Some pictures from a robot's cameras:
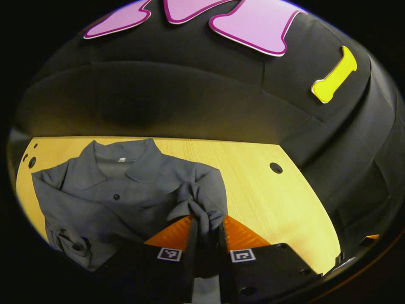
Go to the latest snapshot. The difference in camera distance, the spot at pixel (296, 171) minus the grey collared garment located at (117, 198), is 19.8 centimetres.
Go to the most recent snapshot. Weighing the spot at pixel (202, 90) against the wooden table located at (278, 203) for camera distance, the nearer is the spot at pixel (202, 90).
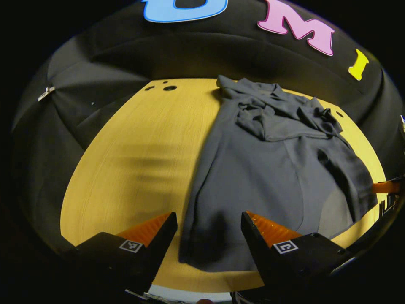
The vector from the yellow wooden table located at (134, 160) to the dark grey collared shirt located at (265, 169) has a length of 24.0 centimetres.
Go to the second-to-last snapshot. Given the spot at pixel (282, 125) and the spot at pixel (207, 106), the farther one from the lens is the spot at pixel (282, 125).
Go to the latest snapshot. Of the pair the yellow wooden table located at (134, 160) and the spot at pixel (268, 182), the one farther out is the yellow wooden table located at (134, 160).
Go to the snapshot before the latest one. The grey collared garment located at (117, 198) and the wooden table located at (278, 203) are 36.5 centimetres apart.
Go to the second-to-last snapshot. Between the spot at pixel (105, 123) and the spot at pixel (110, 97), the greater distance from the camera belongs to the spot at pixel (105, 123).
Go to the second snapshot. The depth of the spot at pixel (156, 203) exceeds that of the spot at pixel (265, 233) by 9.5 centimetres.
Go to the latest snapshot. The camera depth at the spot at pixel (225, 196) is 18.5 centimetres.
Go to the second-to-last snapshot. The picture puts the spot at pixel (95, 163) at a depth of 23.6 centimetres.
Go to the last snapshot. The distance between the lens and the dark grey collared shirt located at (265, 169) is 21.5 centimetres.
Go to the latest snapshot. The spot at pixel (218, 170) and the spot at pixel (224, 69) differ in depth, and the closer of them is the spot at pixel (218, 170).
